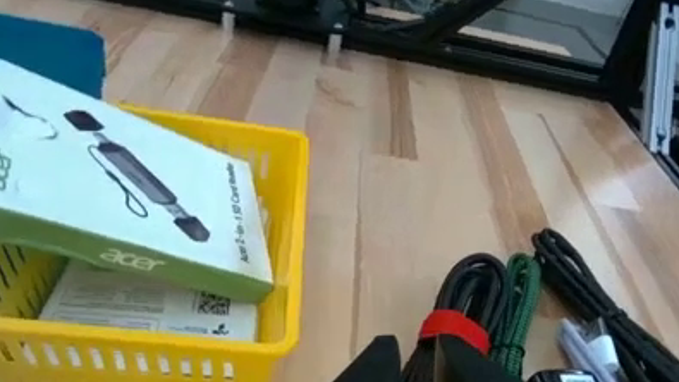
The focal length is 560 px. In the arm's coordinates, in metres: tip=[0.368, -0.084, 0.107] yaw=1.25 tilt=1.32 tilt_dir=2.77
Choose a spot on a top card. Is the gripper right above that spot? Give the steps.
Top card: at (119, 181)
Spot straight below the gripper: below the picture
Offset right in the picture ≈ -0.103 m
Offset up in the picture ≈ 0.116 m
Picture right, in the arm's axes = (cos(yaw), sin(yaw)) = (cos(1.25), sin(1.25)) = (0.315, 0.949)
Picture up, in the arm's axes = (-sin(yaw), cos(yaw)) = (-0.949, 0.315)
Move = offset right * picture right + offset up * picture up = -0.103 * (0.315, 0.949) + 0.116 * (-0.949, 0.315) = (-0.143, -0.061) m
Goal = tip + move = (0.368, -0.084) + (-0.143, -0.061) = (0.225, -0.145) m
Distance to move = sqrt((-0.143)^2 + (-0.061)^2) = 0.155 m
Lined up (within 0.02 m)? 0.155 >= 0.02, so no
